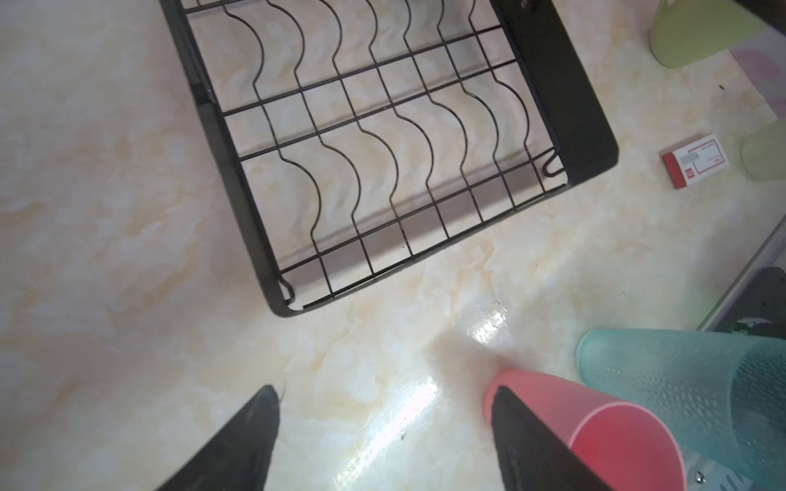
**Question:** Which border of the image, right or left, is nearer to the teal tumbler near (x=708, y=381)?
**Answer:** right

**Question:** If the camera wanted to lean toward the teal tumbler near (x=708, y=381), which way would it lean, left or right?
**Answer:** right

